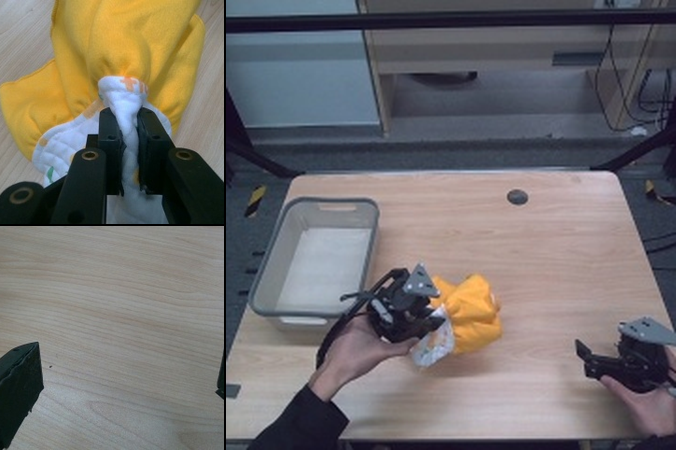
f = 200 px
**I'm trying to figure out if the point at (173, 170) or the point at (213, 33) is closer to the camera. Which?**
the point at (173, 170)

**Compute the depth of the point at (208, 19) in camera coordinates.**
around 0.274 m

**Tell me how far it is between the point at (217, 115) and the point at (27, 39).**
around 0.252 m

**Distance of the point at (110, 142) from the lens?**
around 0.076 m

